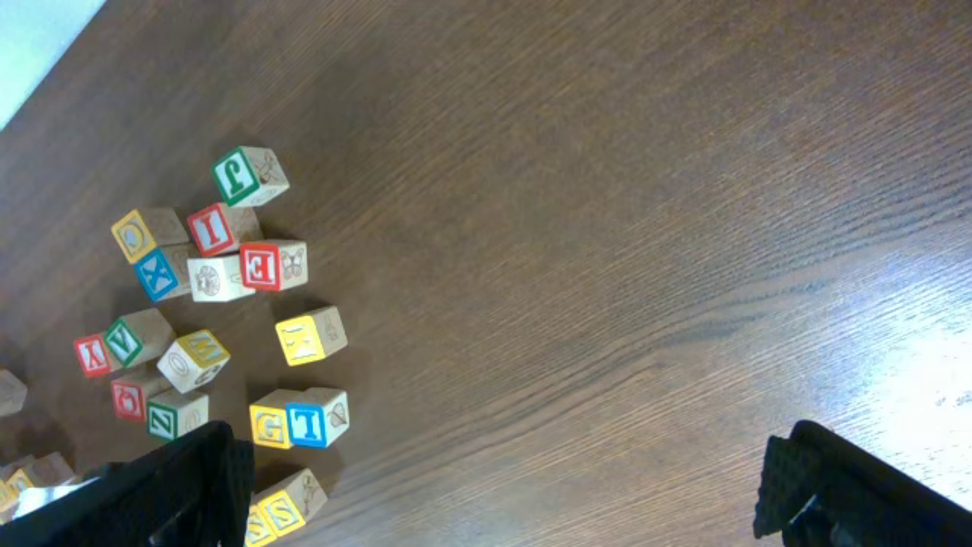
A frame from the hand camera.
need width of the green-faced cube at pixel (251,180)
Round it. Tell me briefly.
My estimate is 0.04 m.
